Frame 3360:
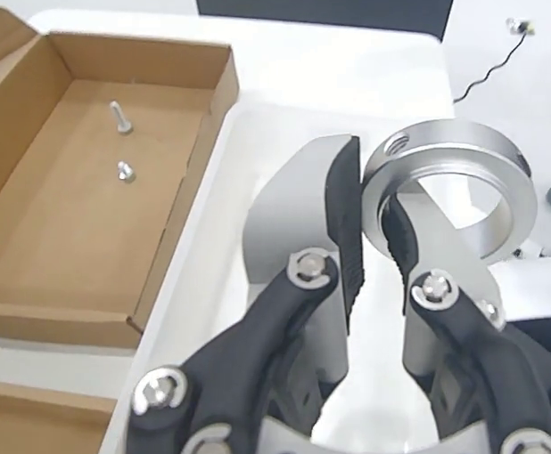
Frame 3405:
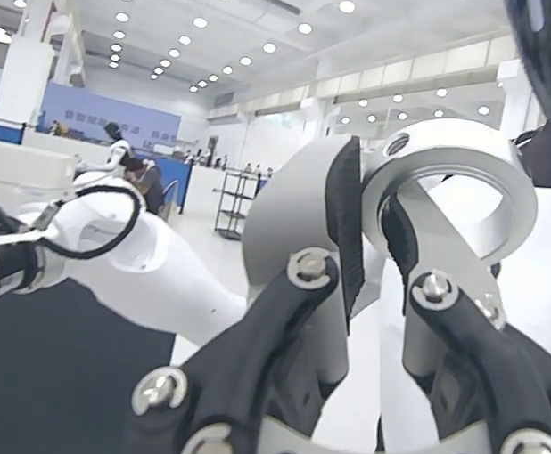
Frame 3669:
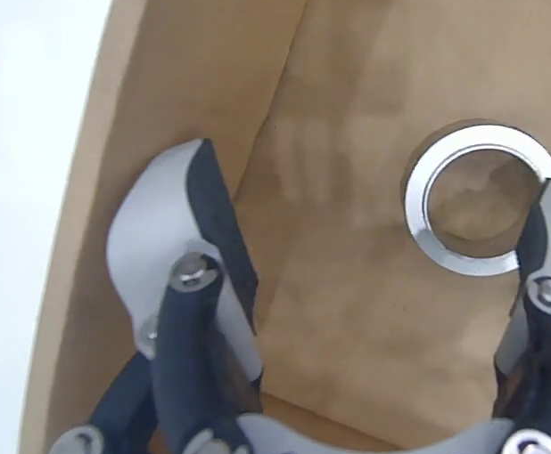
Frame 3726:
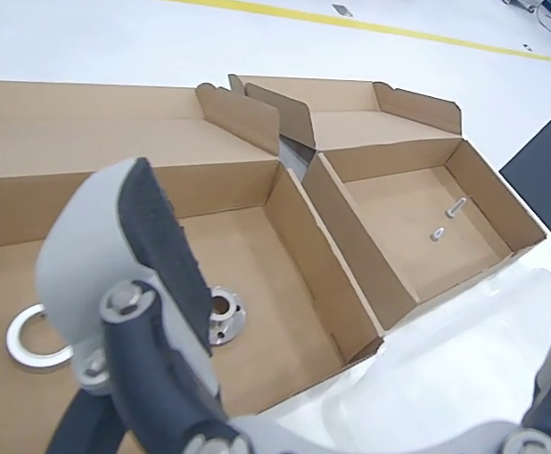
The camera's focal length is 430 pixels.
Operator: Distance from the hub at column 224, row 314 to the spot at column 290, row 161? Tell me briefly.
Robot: Approximately 235 mm.
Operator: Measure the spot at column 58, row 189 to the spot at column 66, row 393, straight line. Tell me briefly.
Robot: Just about 155 mm.
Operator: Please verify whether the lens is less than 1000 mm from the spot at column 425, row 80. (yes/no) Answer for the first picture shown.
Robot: Yes.
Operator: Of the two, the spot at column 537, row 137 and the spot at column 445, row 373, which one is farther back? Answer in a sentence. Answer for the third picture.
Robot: The spot at column 445, row 373, it's more distant.
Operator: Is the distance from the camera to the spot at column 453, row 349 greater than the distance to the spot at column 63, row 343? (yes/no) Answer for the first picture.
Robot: No.
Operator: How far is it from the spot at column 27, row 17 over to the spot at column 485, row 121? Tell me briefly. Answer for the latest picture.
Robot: About 2487 mm.
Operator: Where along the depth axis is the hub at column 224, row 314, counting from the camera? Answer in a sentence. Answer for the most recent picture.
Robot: I'd estimate 395 mm.
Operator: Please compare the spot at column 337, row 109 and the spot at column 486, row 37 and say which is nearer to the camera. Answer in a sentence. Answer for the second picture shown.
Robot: That's the spot at column 486, row 37.
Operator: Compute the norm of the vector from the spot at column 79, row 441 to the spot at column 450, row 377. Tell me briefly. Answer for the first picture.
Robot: ~346 mm
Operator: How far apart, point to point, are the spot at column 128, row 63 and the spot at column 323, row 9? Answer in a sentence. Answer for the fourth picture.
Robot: That's roughly 1444 mm.
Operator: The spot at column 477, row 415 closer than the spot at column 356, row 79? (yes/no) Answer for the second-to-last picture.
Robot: No.
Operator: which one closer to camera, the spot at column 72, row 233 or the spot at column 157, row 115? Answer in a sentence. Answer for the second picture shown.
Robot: Pretty sure it's the spot at column 72, row 233.
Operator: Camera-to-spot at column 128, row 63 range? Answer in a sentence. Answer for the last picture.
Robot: It's 1658 mm away.
